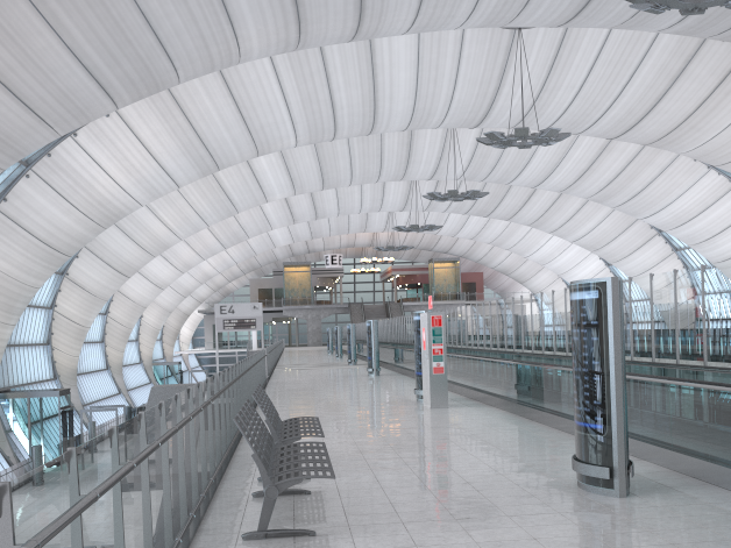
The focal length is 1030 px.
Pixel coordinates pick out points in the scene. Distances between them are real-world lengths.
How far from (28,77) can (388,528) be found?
24755mm

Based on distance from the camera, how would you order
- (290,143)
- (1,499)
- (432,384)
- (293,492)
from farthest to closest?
(290,143) > (432,384) > (293,492) > (1,499)

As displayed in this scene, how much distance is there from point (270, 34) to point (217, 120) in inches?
574

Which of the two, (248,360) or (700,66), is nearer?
(248,360)

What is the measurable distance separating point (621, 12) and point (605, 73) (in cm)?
1276

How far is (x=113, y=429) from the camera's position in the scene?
510cm

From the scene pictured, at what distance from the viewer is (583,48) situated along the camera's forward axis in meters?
45.7

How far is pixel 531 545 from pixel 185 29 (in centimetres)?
2598

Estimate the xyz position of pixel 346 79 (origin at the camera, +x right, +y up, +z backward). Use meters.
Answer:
(-0.81, 8.58, -46.33)

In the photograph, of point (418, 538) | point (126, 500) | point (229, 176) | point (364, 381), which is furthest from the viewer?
point (229, 176)

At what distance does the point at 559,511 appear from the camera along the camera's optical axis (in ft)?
26.5

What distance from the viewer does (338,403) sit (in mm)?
21899

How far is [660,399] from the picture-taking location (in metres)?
10.6

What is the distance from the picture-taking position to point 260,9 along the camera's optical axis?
30.8 m

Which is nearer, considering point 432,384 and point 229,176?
point 432,384

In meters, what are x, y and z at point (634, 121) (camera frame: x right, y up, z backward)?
(13.39, 7.57, -50.91)

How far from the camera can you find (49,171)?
1780 inches

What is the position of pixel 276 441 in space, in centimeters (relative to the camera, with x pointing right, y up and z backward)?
(-89, -169, -1040)

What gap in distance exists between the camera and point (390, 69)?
1817 inches

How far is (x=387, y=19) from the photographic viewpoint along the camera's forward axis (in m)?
33.5

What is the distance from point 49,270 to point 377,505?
44.1 meters

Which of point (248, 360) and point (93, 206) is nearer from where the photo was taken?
point (248, 360)

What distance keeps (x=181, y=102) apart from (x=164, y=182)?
576 cm
